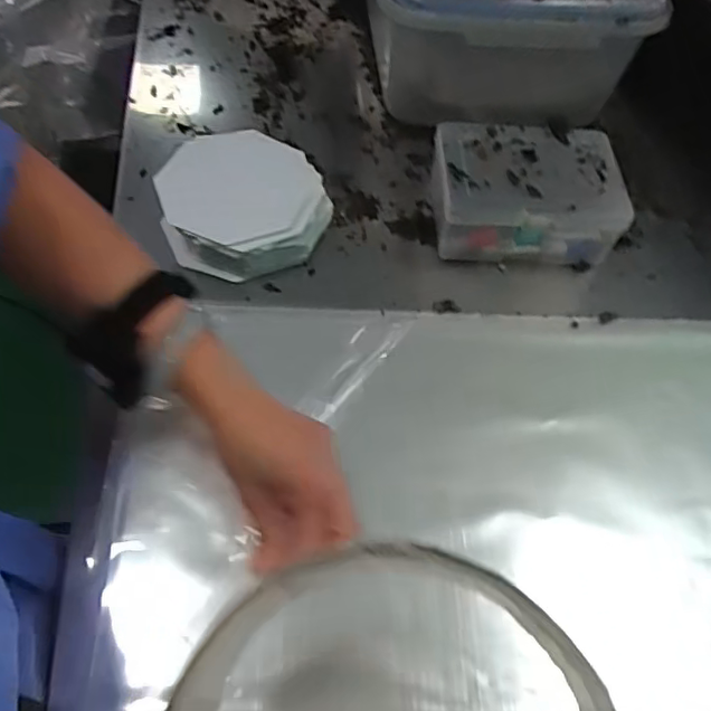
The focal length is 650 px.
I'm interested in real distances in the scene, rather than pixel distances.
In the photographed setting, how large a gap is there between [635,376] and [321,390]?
0.278 metres

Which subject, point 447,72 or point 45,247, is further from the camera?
point 447,72

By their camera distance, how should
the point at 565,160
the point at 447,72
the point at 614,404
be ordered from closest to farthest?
the point at 614,404
the point at 565,160
the point at 447,72

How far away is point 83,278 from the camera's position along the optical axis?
432 millimetres

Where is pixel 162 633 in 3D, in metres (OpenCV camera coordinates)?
(-0.138, 0.199, 0.465)

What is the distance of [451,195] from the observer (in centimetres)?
61.3

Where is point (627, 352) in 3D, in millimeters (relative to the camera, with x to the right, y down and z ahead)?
(249, -3, 592)

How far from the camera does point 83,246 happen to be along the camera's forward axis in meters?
0.423

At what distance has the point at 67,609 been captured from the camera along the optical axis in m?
0.468

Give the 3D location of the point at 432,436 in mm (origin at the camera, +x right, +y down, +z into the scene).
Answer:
(64, 68, 541)

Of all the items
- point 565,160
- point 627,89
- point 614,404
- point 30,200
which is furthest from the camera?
point 627,89

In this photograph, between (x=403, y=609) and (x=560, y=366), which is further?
(x=560, y=366)

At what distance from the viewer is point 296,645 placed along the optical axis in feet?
1.533

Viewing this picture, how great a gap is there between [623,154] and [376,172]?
302mm

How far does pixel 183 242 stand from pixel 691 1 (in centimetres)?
67.4

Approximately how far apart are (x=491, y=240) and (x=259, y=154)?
24.7cm

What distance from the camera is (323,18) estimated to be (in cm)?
86.8

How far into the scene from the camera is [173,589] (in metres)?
0.473

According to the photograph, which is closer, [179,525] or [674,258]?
[179,525]

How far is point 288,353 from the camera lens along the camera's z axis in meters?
0.578

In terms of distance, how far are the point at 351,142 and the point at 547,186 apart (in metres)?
0.236

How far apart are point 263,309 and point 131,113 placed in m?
0.313

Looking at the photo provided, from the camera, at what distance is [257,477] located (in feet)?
1.450
